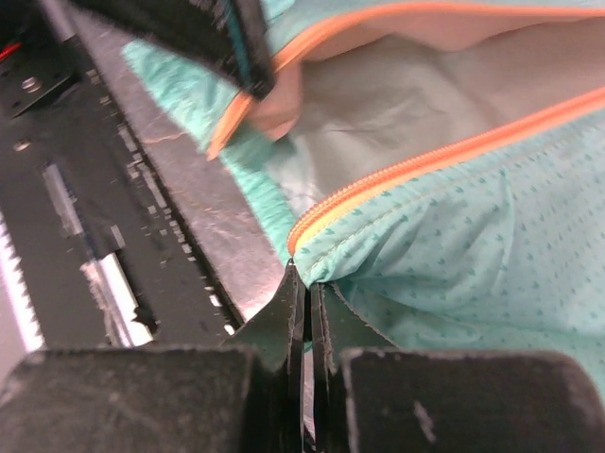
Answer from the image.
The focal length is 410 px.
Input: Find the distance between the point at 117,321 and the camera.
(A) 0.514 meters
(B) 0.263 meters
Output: (B)
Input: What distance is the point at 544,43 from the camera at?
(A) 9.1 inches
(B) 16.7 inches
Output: (A)
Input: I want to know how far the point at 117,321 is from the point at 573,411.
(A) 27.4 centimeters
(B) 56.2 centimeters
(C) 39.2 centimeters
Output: (A)
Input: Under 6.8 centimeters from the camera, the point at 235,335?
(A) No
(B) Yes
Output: (A)
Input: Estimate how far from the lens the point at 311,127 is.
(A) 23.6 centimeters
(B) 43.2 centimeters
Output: (A)
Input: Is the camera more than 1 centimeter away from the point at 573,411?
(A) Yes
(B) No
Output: (A)
